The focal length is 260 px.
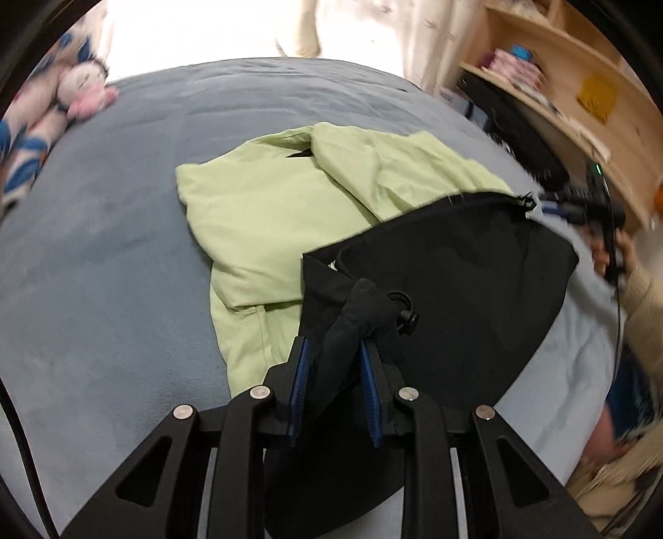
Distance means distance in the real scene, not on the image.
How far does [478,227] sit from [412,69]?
1.304 m

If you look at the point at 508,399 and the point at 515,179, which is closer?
the point at 508,399

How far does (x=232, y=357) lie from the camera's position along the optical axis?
147mm

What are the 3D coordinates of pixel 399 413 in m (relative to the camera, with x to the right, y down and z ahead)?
(0.021, 0.041, 0.070)

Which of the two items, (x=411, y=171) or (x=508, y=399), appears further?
(x=411, y=171)

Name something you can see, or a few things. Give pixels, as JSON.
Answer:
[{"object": "grey bed", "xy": [104, 249]}]

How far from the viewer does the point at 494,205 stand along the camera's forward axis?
307 millimetres

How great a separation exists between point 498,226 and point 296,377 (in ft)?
1.123

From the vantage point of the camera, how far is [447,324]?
19.4 cm

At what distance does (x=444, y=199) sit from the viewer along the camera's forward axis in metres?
0.255

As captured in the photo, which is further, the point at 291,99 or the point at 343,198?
the point at 291,99

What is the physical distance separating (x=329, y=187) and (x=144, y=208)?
21.5cm

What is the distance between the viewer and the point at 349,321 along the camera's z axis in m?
0.112

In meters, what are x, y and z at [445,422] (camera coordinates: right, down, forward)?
(0.036, 0.044, 0.065)

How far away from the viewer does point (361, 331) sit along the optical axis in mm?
109

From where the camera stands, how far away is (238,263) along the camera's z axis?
0.591 feet

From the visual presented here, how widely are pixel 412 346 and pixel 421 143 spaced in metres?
0.354

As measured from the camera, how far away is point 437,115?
0.643 metres
